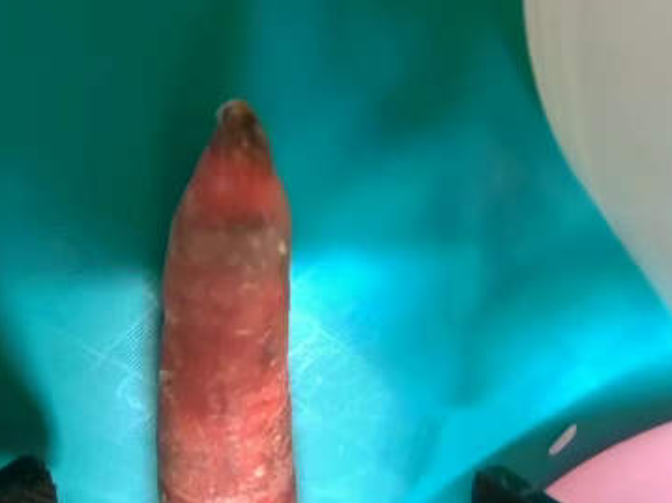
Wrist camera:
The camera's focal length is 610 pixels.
Could you check if the spot at pixel [508, 500] is closer to the camera than 200 millimetres?
yes
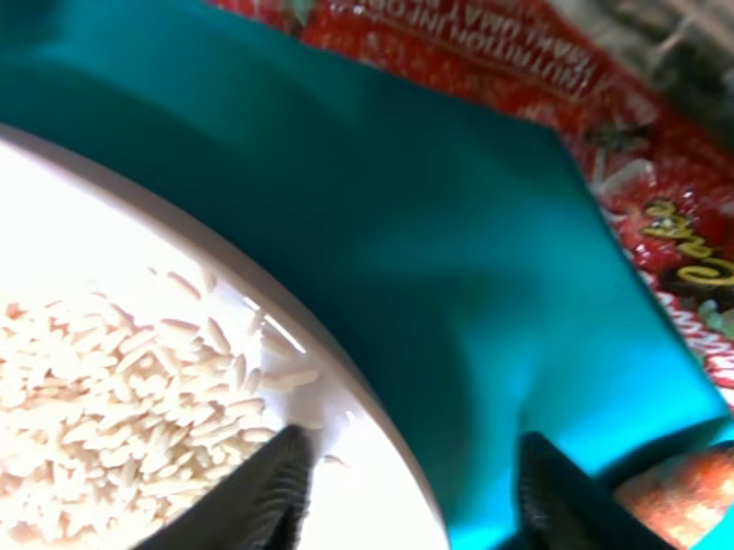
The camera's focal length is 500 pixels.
Could you check if the spot at pixel [168, 34] is closer to the camera than 50 millimetres?
no
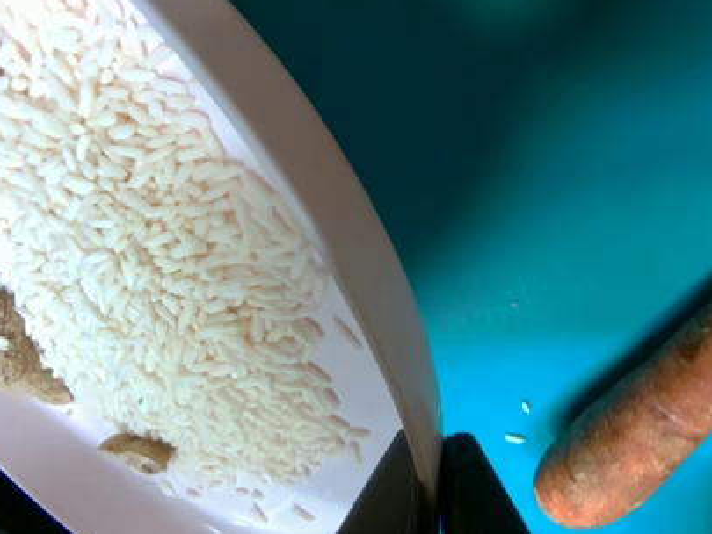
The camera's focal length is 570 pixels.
Could you check if the spot at pixel [438, 192] is closer to the camera than 94 millimetres?
no
